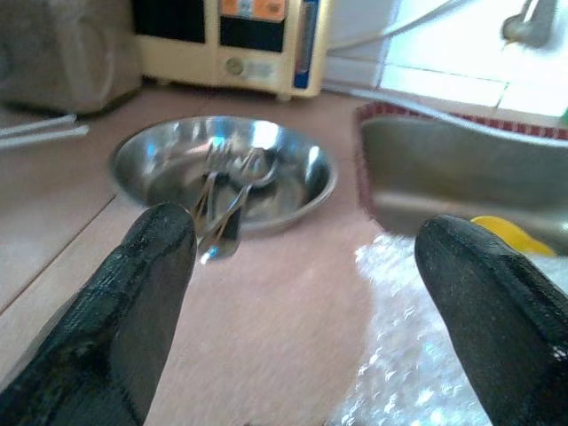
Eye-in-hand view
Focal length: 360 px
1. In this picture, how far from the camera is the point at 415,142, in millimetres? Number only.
525
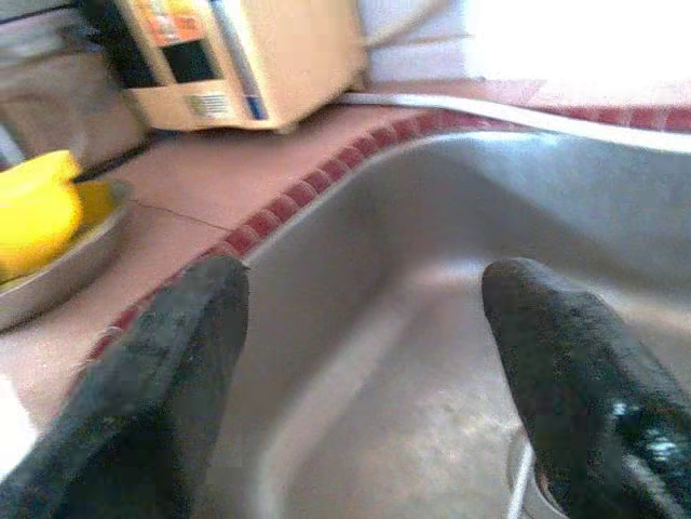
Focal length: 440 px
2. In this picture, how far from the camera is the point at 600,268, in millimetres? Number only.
326
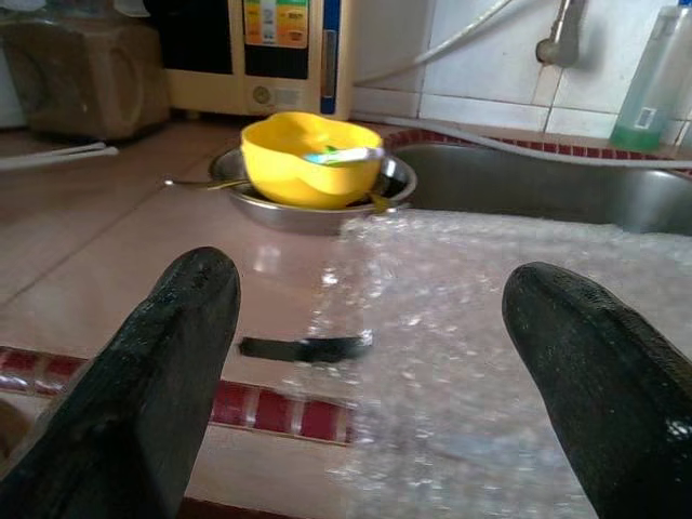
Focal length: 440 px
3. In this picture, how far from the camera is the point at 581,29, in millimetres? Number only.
598
